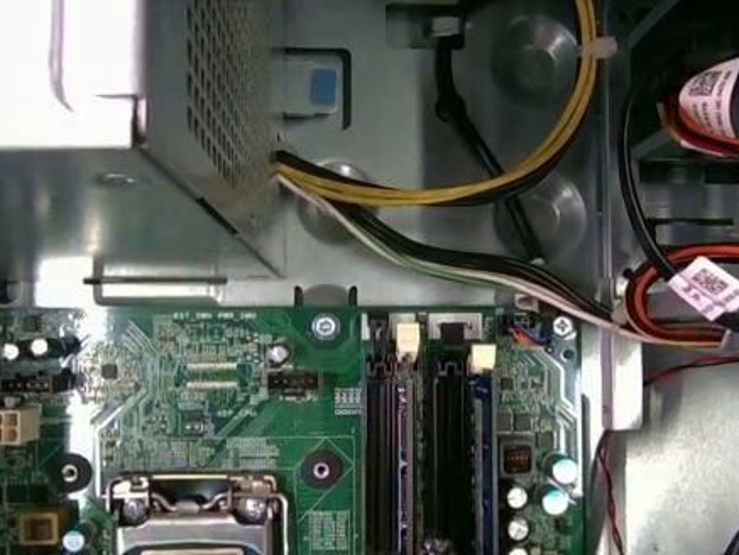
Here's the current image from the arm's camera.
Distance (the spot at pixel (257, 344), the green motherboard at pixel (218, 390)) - 1.8 cm
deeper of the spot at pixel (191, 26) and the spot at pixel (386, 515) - the spot at pixel (386, 515)
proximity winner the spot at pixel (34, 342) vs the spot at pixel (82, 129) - the spot at pixel (82, 129)
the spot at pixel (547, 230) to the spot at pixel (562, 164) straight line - 2.2 cm
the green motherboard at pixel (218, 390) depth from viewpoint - 20.0 cm
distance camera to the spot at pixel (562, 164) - 22.0 cm
